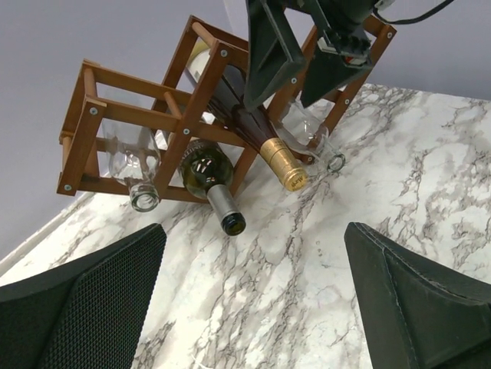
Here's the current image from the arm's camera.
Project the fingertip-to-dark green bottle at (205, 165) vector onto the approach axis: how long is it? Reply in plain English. Moving straight along its axis, the tool tip reaches the level of the dark green bottle at (205, 165) after 22.8 cm.
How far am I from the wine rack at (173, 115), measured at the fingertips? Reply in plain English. The Euclidean distance from the gripper fingertips to the wine rack at (173, 115) is 30.4 cm.
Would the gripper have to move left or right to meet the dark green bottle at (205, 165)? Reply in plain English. Relative to the gripper, the dark green bottle at (205, 165) is on the left.
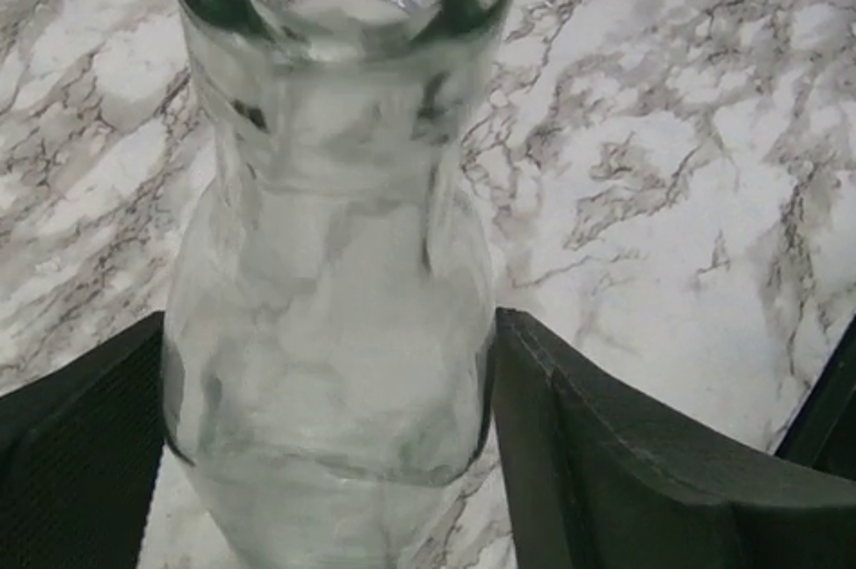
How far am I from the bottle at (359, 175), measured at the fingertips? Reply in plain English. The Euclidean distance from the gripper fingertips to the bottle at (359, 175) is 5.7 cm.
